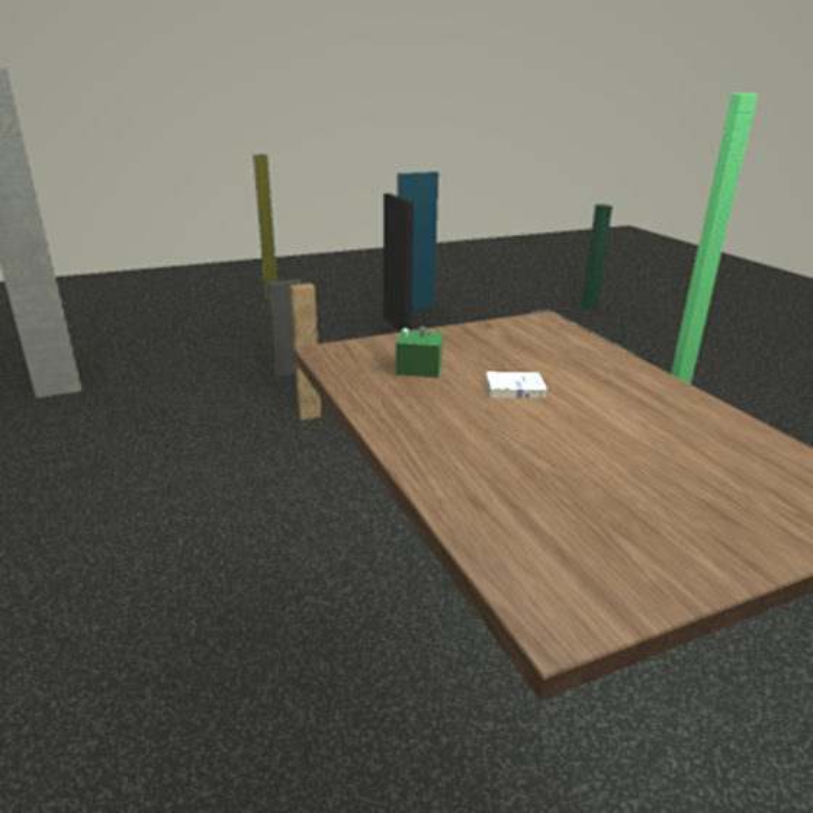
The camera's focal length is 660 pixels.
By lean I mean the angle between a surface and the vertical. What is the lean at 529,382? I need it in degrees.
88

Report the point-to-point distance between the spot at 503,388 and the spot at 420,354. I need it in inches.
6

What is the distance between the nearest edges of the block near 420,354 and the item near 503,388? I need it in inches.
3

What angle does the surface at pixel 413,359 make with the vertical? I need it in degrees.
0

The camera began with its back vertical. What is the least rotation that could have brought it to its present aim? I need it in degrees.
27

